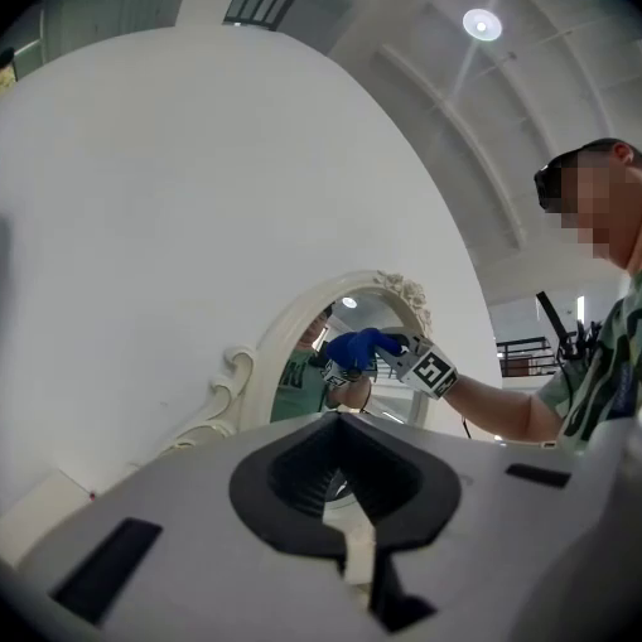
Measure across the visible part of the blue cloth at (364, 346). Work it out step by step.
Actual size ~ 12.9 cm
Edge pixels: (335, 360), (388, 336)
Size in the image = sqrt((388 - 335)**2 + (360 - 336)**2) = 58 px
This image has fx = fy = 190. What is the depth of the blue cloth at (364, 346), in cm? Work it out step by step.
Distance from the camera = focal length * actual size / size in the image = 190 * 12.9 / 58 = 42.3 cm
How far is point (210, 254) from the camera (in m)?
0.307
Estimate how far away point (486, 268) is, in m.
3.982
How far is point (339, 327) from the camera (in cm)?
45.7
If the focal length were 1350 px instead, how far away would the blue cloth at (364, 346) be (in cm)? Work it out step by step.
Distance from the camera = focal length * actual size / size in the image = 1350 * 12.9 / 58 = 300.3 cm
